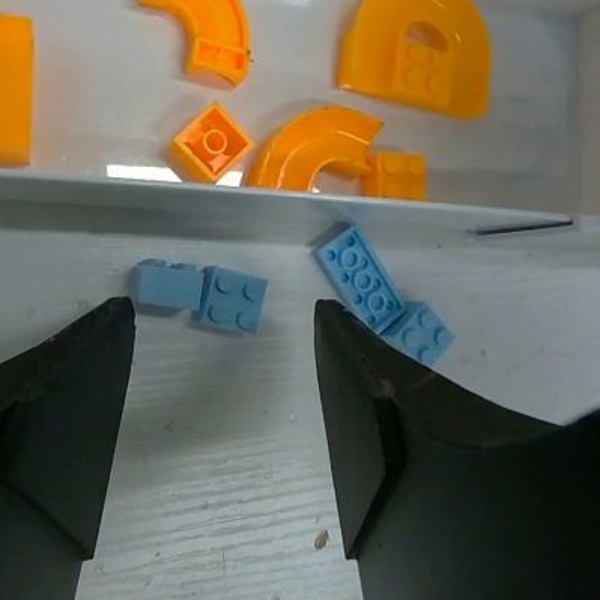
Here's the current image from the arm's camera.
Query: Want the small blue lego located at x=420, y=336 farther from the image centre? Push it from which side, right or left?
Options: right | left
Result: left
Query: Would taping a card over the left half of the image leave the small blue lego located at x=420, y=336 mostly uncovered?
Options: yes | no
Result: yes
